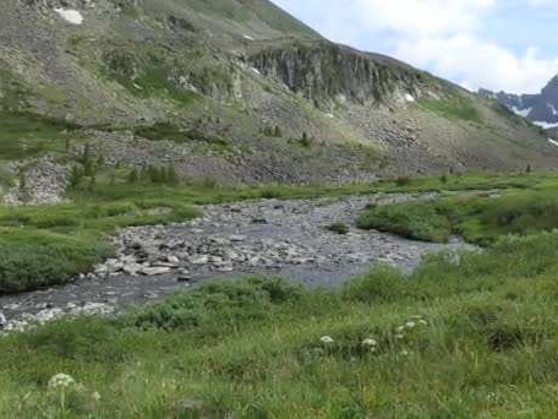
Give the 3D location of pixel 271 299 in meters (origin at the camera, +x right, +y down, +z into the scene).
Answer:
(-0.27, 3.02, 19.70)

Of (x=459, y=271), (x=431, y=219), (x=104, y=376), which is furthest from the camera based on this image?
(x=431, y=219)

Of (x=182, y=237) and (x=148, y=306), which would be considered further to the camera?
(x=182, y=237)

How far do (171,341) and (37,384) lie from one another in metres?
4.79

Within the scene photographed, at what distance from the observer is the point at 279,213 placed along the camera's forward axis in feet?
189

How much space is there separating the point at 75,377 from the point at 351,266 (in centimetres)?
2111

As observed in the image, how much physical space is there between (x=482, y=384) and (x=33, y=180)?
71130 millimetres

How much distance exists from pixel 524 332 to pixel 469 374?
2.56 m

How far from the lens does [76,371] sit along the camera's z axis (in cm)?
1079

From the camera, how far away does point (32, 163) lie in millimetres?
74235

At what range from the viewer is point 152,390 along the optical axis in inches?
273

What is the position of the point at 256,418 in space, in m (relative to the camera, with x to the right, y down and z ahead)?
(-0.23, 2.13, 5.98)

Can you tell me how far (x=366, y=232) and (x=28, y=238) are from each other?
2403 centimetres

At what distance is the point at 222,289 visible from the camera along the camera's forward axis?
65.6 feet

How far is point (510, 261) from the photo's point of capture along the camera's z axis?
20.5 metres

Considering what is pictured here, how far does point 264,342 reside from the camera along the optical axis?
11265mm

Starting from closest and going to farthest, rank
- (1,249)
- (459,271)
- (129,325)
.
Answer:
(129,325) < (459,271) < (1,249)

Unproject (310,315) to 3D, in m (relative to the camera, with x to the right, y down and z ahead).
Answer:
(0.86, 2.93, 16.24)

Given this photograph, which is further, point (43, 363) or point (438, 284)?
point (438, 284)

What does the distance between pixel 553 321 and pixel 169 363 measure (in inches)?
261

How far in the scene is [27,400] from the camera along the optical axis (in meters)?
6.53

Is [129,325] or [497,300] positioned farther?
[129,325]

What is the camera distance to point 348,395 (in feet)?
20.9
